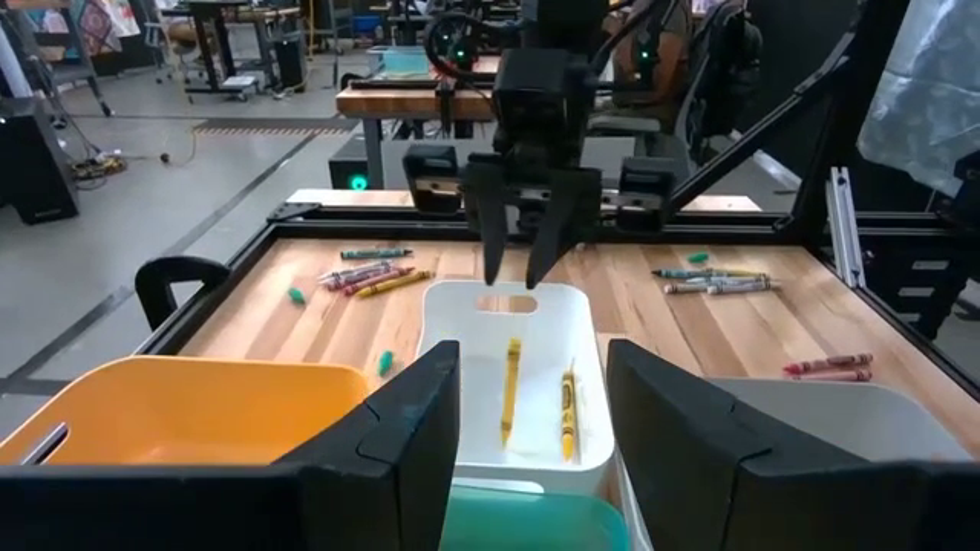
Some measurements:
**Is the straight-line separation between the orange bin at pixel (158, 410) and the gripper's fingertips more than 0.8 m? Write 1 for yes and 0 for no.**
0

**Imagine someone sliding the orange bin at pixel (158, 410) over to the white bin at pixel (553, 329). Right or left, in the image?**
Right.

